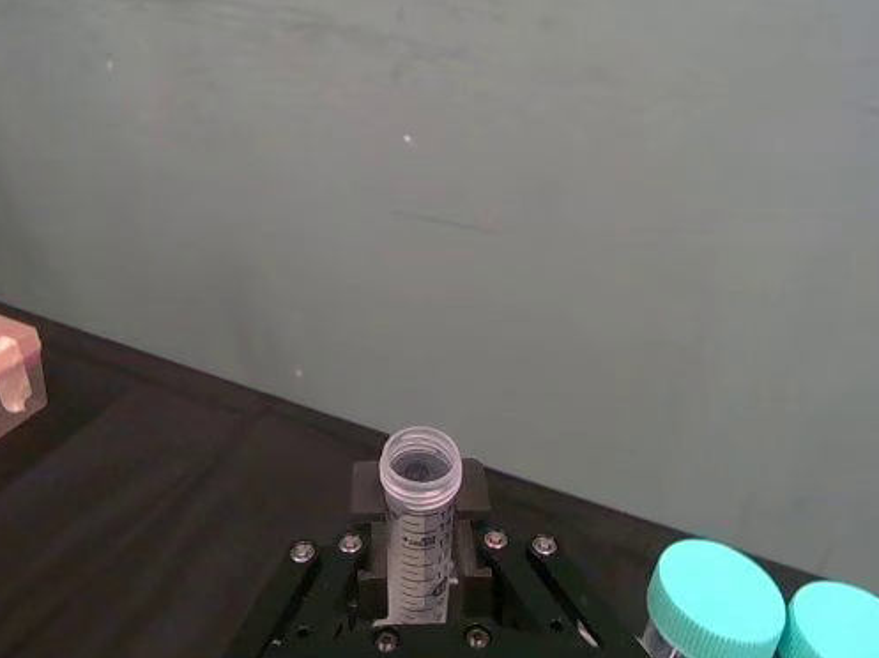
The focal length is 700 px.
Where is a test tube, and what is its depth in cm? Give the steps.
Location: (421, 471)
Opposite edges: (388, 525), (453, 525)
Size in the image = 453 − 388 = 65 px
Physical size ≈ 1.4 cm
Depth = focal length × physical size ÷ size in the image = 700 × 1.4 ÷ 65 = 15.1 cm
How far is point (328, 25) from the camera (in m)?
0.693
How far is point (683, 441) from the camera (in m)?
0.724
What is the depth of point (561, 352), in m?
0.737
